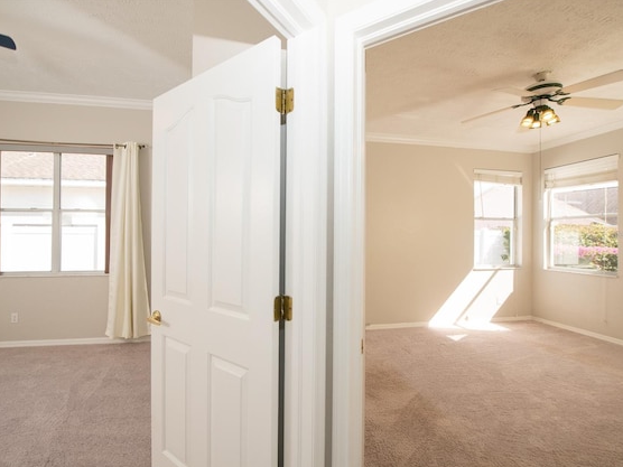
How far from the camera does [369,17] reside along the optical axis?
1.30 metres

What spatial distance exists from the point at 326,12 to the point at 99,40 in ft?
7.79

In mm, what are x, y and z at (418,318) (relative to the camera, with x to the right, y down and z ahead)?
(1493, 1196, 5340)

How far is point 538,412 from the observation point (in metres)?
2.82

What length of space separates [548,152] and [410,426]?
4.89 metres

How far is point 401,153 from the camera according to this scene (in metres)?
5.30

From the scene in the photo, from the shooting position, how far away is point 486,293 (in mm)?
5640

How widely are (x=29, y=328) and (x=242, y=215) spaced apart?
12.8 feet

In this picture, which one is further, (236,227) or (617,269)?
(617,269)

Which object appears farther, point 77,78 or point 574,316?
point 574,316

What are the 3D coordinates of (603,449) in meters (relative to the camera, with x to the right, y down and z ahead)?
(1.78, 1.32, 2.38)

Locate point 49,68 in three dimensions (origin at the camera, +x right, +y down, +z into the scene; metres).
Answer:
(-2.40, -1.51, 3.32)

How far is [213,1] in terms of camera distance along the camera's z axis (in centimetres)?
186

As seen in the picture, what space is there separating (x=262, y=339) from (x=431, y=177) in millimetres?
4629

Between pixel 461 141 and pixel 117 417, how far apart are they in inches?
207

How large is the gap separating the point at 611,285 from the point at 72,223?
6.42 m

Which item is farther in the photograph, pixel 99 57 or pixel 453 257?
pixel 453 257

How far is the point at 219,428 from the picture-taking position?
1.51 metres

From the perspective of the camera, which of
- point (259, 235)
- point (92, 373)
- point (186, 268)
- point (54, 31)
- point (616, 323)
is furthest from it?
point (616, 323)

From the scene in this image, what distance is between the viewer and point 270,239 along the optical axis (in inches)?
52.1

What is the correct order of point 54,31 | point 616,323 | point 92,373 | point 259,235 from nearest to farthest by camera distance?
1. point 259,235
2. point 54,31
3. point 92,373
4. point 616,323

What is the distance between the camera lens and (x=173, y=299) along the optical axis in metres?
1.70

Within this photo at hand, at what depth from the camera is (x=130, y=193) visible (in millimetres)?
4032
